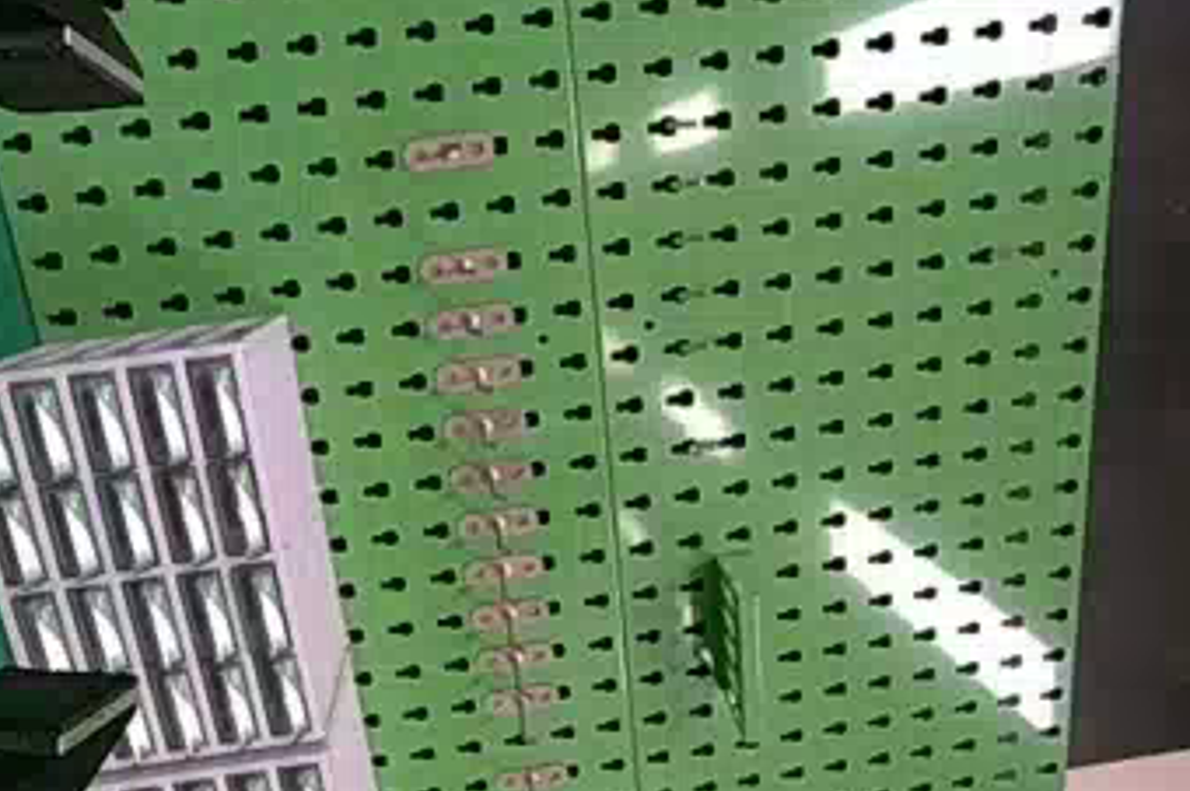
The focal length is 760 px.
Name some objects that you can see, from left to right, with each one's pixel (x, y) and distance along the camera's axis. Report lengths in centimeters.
- beige metal hook plate: [467, 148], 64.5 cm
- beige metal hook plate: [477, 477], 71.9 cm
- beige metal hook plate: [481, 264], 67.2 cm
- beige metal hook plate: [484, 425], 70.7 cm
- beige metal hook plate: [488, 320], 68.4 cm
- beige metal hook plate: [495, 617], 75.2 cm
- beige metal hook plate: [495, 572], 74.3 cm
- beige metal hook plate: [498, 372], 69.6 cm
- beige metal hook plate: [505, 523], 73.1 cm
- beige metal hook plate: [509, 659], 76.6 cm
- beige metal hook plate: [530, 698], 77.8 cm
- green metal bracket: [729, 614], 72.3 cm

